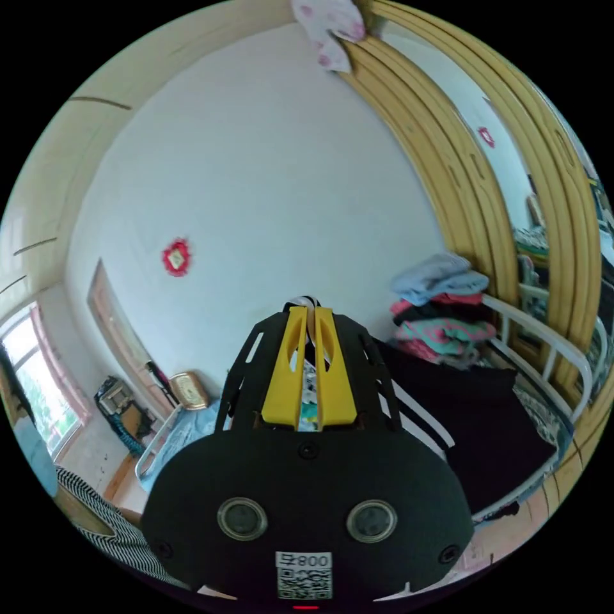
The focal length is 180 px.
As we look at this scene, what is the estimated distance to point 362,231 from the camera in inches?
36.24

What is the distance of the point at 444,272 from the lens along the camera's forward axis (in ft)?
2.33

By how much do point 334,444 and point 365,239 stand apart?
3.430 feet

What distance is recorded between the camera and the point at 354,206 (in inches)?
34.31

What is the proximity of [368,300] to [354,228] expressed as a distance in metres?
0.43

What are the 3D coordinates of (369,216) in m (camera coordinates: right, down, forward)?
(0.338, -0.541, 0.890)

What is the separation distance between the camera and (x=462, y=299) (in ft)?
2.11

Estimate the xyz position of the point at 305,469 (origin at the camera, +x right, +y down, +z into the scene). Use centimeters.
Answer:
(-0.1, 4.5, 4.0)

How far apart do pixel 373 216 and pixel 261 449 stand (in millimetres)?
1096

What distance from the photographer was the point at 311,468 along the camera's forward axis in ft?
0.13

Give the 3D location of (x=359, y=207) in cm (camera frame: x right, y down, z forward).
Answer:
(28.0, -58.3, 87.2)

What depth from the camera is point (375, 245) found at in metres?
0.94

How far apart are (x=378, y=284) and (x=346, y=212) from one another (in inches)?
18.08

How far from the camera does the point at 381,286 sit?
103.9cm

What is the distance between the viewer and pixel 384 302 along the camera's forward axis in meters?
1.08

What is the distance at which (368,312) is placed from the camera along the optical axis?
3.602 feet
